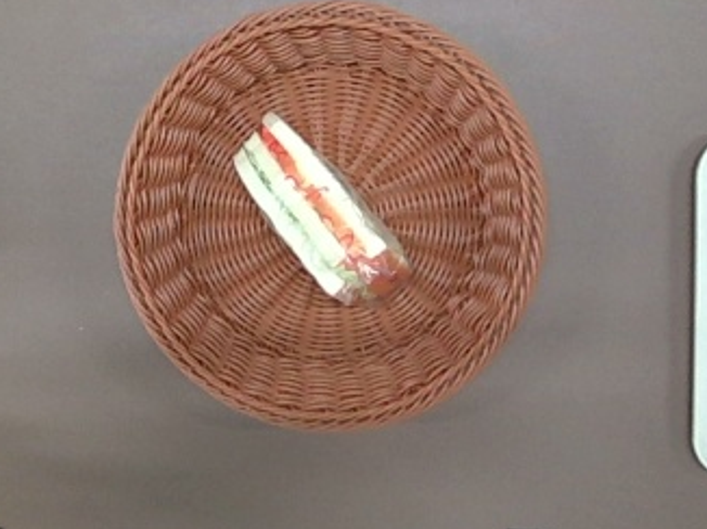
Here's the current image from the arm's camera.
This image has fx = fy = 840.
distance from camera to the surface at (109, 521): 67 cm
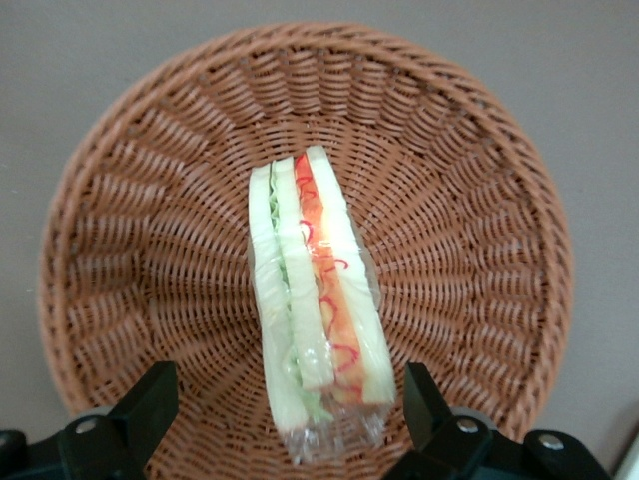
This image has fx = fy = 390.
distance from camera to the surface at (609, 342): 29 cm
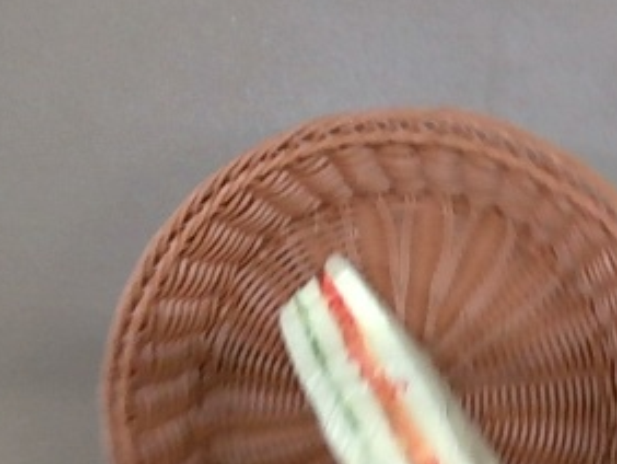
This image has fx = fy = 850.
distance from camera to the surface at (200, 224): 41 cm
